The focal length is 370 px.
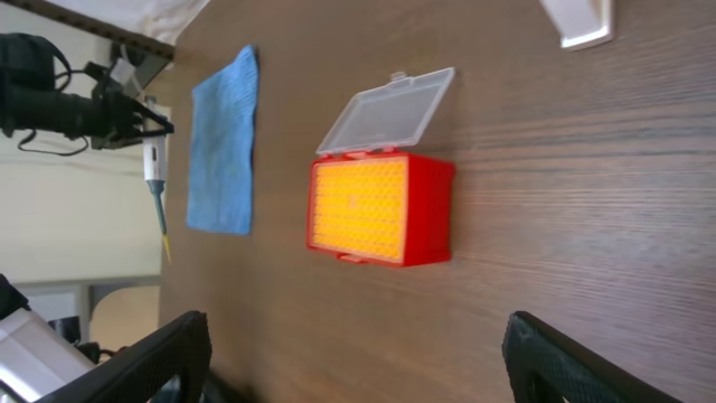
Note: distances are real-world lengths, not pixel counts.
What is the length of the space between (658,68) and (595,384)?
0.220 meters

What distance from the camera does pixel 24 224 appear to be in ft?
4.529

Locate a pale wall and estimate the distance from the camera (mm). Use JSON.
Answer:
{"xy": [77, 224], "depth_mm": 1497}

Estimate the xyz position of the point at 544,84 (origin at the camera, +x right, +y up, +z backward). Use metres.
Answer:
(0.131, 0.083, -0.254)

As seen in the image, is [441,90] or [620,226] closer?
[620,226]

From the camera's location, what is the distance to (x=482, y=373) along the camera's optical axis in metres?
0.276

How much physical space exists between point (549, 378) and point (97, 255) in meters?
1.826

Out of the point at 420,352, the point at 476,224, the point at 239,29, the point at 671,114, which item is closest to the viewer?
the point at 671,114

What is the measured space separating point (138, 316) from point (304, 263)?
1273mm

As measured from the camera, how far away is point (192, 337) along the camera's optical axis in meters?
0.086

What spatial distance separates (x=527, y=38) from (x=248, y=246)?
467 mm

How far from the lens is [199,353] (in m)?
0.091

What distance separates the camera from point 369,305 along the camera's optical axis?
1.212 feet

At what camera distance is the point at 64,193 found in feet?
4.913

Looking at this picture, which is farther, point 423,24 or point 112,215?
point 112,215

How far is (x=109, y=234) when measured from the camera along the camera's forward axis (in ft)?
5.129

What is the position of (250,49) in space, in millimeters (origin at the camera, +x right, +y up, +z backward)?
(-168, 245, -579)

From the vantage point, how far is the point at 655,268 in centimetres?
20.3
